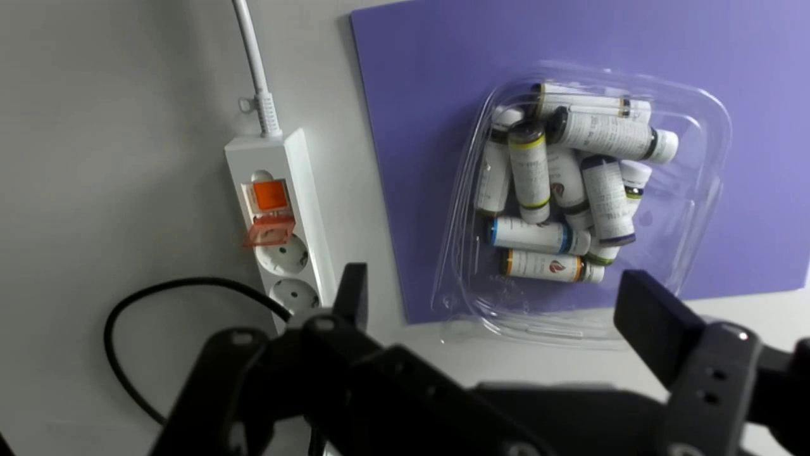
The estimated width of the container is 0.198 m.
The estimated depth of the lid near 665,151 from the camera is 0.296 m.
